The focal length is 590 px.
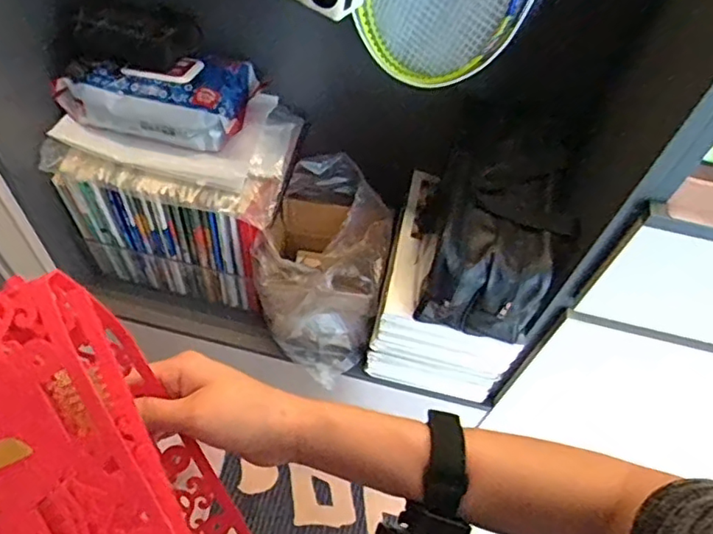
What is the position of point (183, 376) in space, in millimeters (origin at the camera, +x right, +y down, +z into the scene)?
(-110, 69, 367)

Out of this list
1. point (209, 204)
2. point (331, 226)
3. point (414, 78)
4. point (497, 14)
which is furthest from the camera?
point (331, 226)

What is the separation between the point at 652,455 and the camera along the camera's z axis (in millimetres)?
994

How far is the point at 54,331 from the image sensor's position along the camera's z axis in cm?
27.1

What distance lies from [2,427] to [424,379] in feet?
2.65

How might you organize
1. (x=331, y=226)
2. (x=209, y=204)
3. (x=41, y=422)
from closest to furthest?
1. (x=41, y=422)
2. (x=209, y=204)
3. (x=331, y=226)

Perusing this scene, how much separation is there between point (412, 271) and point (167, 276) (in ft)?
1.51

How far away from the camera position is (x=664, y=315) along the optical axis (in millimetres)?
727

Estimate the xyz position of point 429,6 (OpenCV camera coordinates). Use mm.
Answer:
(85, -307, 696)

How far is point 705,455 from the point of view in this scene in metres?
0.96

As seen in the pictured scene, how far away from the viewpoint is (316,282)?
0.89 metres

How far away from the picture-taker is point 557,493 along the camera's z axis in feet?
1.20

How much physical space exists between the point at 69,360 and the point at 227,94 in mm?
655

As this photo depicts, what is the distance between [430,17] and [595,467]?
0.54 m

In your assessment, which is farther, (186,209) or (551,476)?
(186,209)

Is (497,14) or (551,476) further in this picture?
(497,14)

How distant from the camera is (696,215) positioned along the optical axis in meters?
0.60

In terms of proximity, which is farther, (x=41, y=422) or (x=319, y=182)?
(x=319, y=182)

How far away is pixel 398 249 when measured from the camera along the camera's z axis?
3.124ft

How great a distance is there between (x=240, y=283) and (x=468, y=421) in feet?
1.61

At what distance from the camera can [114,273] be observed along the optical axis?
109.4cm

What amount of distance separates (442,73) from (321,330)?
1.541 ft

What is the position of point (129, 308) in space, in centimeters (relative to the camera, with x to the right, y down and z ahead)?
(-42.2, 7.7, 106.9)
